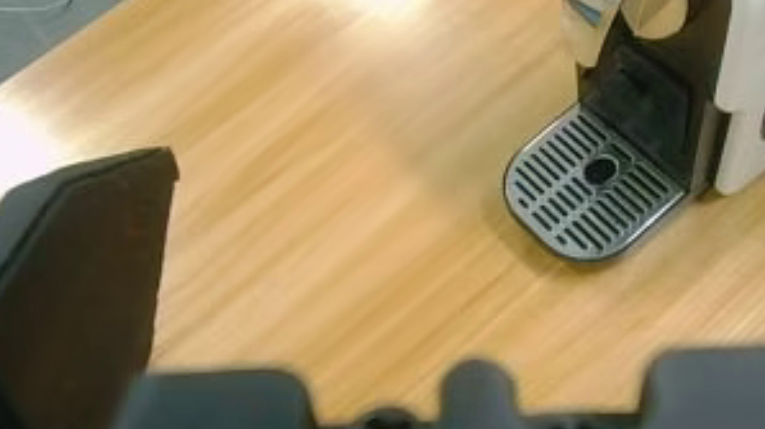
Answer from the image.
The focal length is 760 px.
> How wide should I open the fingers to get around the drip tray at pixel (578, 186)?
3.1 in
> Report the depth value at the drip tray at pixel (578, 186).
16.4 in
